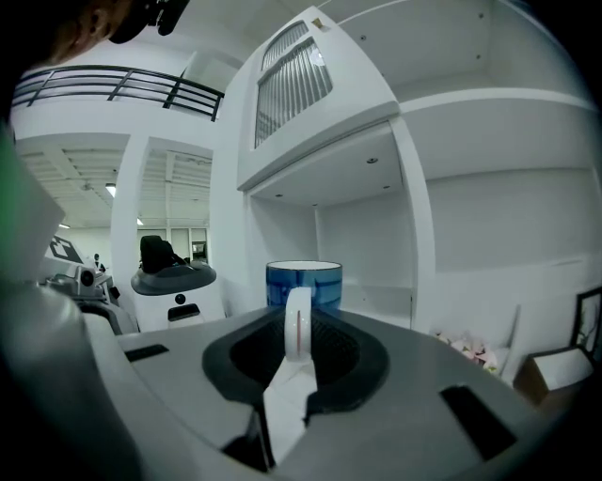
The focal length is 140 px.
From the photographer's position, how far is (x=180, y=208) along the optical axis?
126.39 inches

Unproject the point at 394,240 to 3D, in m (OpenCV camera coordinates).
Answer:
(0.218, 0.005, 0.300)

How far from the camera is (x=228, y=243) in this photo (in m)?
0.986

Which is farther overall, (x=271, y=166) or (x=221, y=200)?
(x=221, y=200)

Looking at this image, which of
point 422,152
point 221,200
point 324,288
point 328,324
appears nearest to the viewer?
point 328,324

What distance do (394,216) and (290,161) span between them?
0.867ft

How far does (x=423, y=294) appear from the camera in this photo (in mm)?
98

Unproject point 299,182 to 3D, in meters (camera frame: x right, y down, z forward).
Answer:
(-0.004, -0.096, 0.236)

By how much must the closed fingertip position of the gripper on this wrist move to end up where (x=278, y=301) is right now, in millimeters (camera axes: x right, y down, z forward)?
(-13, 2, 10)

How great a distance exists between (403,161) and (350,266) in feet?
1.026

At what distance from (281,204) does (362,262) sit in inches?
10.03

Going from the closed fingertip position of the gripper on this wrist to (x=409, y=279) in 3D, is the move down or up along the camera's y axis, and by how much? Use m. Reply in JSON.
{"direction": "down", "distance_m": 0.043}

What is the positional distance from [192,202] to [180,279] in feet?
11.906

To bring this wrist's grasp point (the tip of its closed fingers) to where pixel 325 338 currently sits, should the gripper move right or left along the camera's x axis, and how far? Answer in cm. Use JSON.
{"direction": "right", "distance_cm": 2.3}

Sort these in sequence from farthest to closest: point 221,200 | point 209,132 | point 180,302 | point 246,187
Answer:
point 209,132 → point 221,200 → point 180,302 → point 246,187

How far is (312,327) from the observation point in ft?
0.302

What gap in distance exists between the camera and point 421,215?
100 millimetres

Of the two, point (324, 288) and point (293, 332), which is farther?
point (324, 288)

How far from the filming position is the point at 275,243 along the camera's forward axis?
31.0 cm

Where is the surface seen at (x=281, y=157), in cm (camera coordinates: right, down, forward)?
(-2.9, -11.8, 18.9)

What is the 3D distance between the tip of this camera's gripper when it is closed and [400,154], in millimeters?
168

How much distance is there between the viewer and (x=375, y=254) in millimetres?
331

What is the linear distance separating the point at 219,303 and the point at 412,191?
98.4 cm

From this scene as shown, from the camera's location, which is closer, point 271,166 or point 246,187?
point 271,166

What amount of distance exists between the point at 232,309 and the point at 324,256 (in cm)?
98.6

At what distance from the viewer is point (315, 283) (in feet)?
0.373

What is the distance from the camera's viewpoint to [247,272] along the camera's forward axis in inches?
10.61
